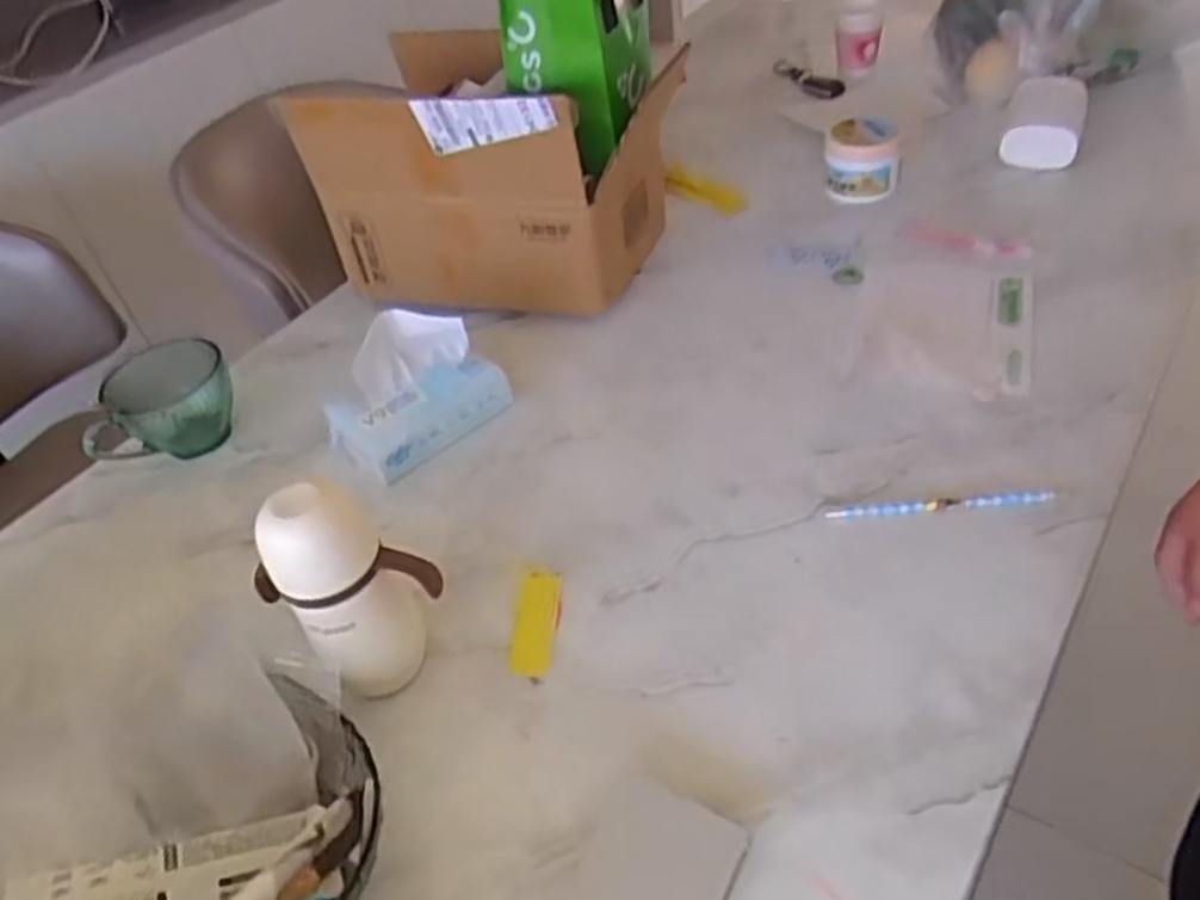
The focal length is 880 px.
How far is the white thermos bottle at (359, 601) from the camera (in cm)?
55.9
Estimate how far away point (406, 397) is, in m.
0.72
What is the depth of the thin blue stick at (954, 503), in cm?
65.0
